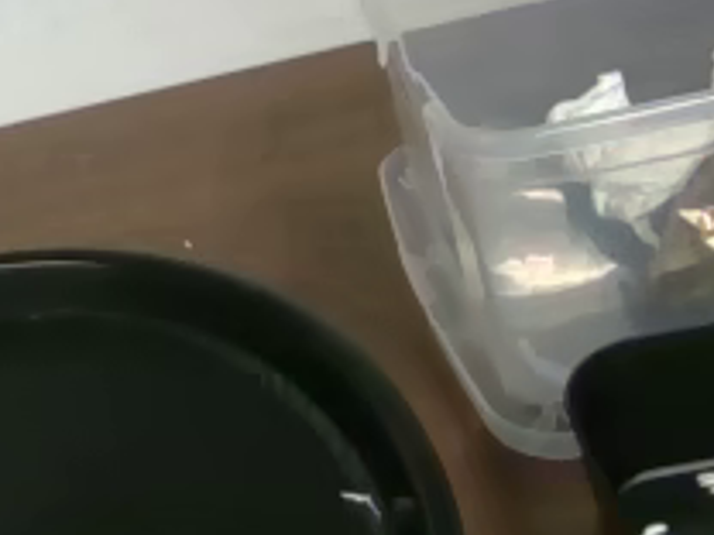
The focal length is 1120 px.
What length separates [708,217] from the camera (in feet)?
1.009

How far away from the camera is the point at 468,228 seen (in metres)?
0.310

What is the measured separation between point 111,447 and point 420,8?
21.0cm

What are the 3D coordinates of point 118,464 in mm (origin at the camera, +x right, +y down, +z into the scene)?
(-78, 65, 359)

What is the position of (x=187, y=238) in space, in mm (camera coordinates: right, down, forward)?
(-75, -13, 479)

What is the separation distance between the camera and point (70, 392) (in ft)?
1.289

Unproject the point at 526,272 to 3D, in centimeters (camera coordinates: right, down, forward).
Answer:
(4.3, 0.1, 31.3)

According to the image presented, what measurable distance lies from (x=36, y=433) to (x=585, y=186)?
203 millimetres

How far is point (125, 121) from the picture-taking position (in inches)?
23.13

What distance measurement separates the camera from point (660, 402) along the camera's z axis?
31.7 centimetres

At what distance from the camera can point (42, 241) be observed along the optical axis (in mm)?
496

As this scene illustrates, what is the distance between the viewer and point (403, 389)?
1.239 feet

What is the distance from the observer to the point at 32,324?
0.432m

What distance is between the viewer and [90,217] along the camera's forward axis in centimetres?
50.7

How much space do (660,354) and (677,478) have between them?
0.130ft

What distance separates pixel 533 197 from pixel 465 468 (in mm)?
92
